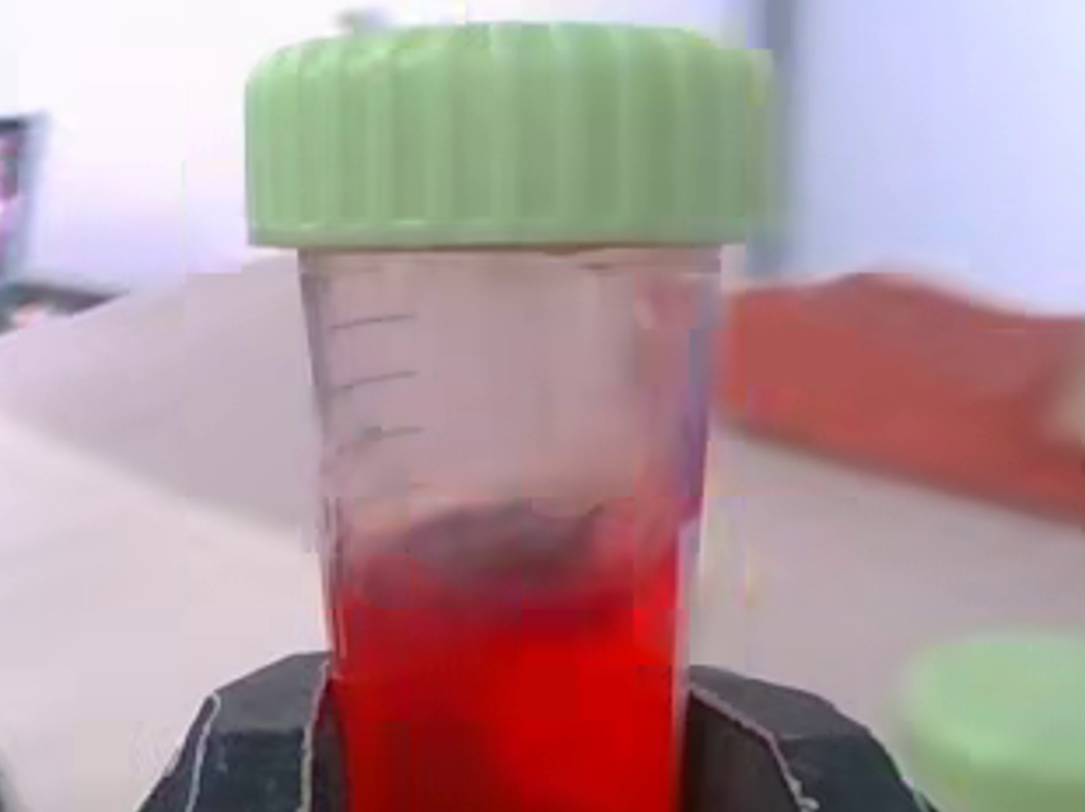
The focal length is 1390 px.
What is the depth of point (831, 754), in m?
0.08
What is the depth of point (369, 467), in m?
0.08
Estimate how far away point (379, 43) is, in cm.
7.3
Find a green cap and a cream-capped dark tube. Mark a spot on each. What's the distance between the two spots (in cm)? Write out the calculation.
Green cap: pixel (474, 134), depth ≈ 7.2 cm
Cream-capped dark tube: pixel (505, 204), depth ≈ 7.3 cm
Difference across the image ≈ 0.4 cm
Depth difference = 7.3 − 7.2 = 0.1 cm
Straight-line distance = √(difference across the image² + depth difference²) = √(0.4² + 0.1²) = 0.4 cm
